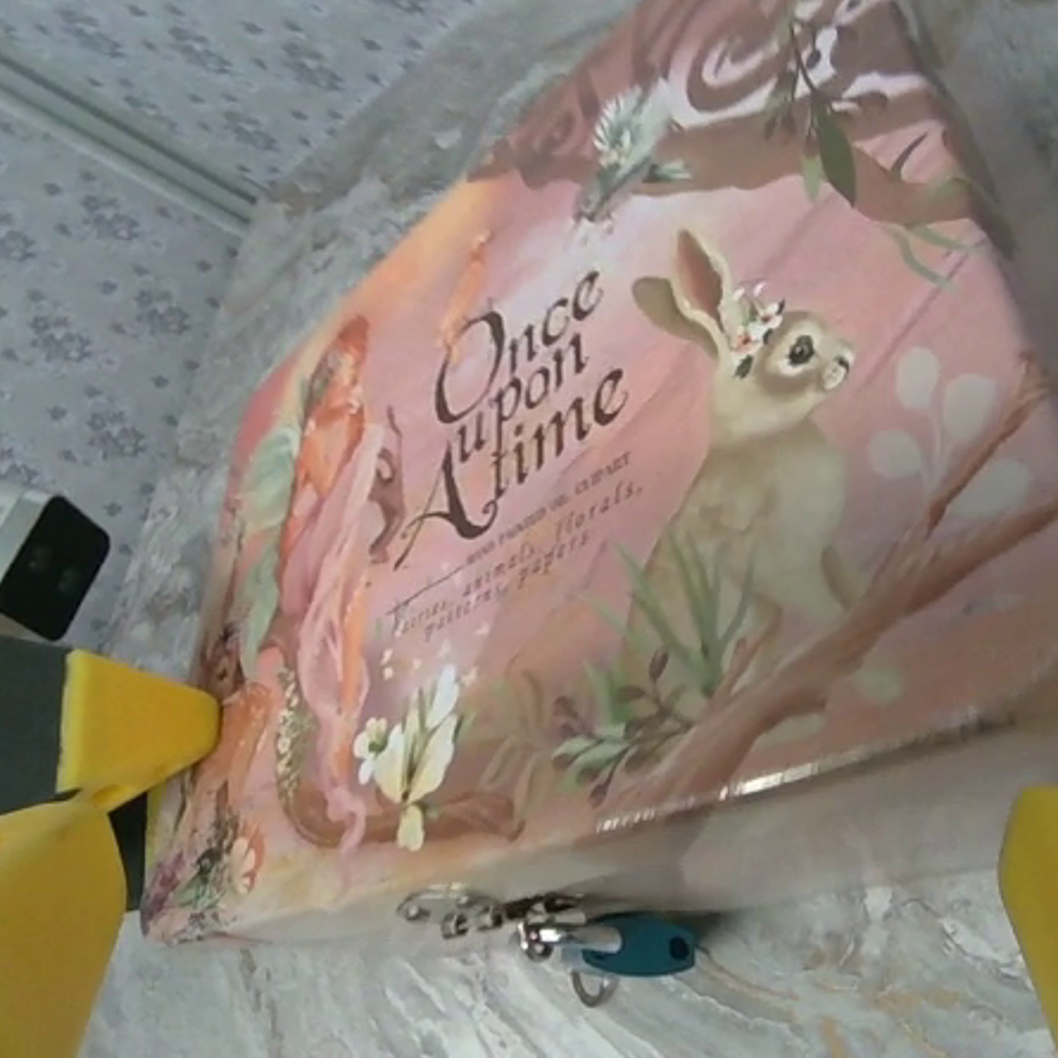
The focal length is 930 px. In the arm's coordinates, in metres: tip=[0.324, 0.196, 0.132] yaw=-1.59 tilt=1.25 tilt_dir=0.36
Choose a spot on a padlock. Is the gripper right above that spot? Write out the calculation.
Padlock: at (635, 947)
Going straight down, the gripper lands at: (756, 887)
Offset right in the picture ≈ -0.075 m
Offset up in the picture ≈ 0.011 m (as if seen from straight overhead; perspective puts the point's pixel below the landing spot)
Picture right, in the arm's axes = (cos(yaw), sin(yaw)) = (cos(-1.59), sin(-1.59)) = (-0.019, -1.000)
Picture up, in the arm's axes = (-sin(yaw), cos(yaw)) = (1.000, -0.019)
Move = offset right × picture right + offset up × picture up = -0.075 × (-0.019, -1.000) + 0.011 × (1.000, -0.019) = (0.012, 0.075) m
New position = tip + move = (0.324, 0.196) + (0.012, 0.075) = (0.336, 0.271) m
Length of the move = √(0.012² + 0.075²) = 0.076 m
Lined up (within 0.02 m)? 0.076 ≥ 0.02, so no
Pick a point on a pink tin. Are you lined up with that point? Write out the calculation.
Pink tin: at (690, 464)
Going straight down, the gripper lands at: (756, 887)
Offset right in the picture ≈ 0.002 m
Offset up in the picture ≈ 0.061 m
Picture right, in the arm's axes = (cos(yaw), sin(yaw)) = (cos(-1.59), sin(-1.59)) = (-0.019, -1.000)
Picture up, in the arm's axes = (-sin(yaw), cos(yaw)) = (1.000, -0.019)
Move = offset right × picture right + offset up × picture up = 0.002 × (-0.019, -1.000) + 0.061 × (1.000, -0.019) = (0.061, -0.003) m
New position = tip + move = (0.324, 0.196) + (0.061, -0.003) = (0.385, 0.193) m
Length of the move = √(0.061² + (-0.003)²) = 0.061 m
Lined up (within 0.02 m)? 0.061 ≥ 0.02, so no
